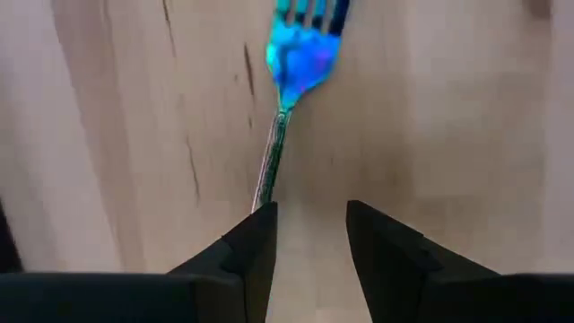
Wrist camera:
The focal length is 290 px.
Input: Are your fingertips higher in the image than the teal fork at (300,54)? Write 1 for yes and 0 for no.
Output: 0.
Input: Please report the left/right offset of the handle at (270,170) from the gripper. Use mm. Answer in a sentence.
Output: I'd say 17 mm to the left.
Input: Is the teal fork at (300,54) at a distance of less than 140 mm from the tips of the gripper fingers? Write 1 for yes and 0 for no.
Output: 1
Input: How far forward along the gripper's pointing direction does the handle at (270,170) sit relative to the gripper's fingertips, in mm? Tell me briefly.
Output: 7 mm or so.
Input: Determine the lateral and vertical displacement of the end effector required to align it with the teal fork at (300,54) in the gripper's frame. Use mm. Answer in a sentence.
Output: The gripper should go 6 mm to the left and 57 mm up.
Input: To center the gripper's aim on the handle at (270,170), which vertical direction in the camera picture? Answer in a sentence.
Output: The answer is up.
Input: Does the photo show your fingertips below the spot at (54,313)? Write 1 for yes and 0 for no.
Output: 0.
